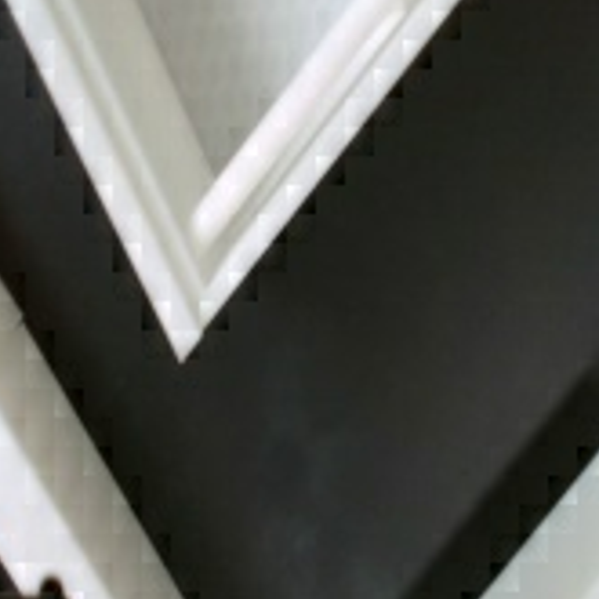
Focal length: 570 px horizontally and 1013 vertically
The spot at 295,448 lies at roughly 204 mm from the camera.
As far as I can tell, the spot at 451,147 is 189 mm from the camera.
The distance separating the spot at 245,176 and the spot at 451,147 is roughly 82 mm.
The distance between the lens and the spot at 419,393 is 201 mm.
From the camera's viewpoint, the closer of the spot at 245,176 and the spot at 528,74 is the spot at 245,176.
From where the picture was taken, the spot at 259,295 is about 196 mm away.
